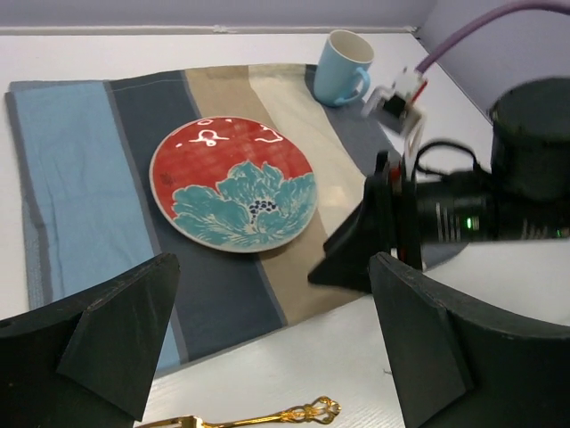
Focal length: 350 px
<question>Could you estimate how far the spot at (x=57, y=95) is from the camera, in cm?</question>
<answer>I'd estimate 45.3 cm.</answer>
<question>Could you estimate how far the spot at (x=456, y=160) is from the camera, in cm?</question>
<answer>I'd estimate 63.6 cm.</answer>
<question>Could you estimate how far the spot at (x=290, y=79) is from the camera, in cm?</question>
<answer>I'd estimate 60.2 cm.</answer>
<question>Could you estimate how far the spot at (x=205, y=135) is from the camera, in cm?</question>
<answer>I'd estimate 47.7 cm.</answer>
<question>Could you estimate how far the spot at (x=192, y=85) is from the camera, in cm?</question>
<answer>I'd estimate 52.4 cm.</answer>
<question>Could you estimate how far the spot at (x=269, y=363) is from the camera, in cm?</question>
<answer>I'd estimate 36.5 cm.</answer>
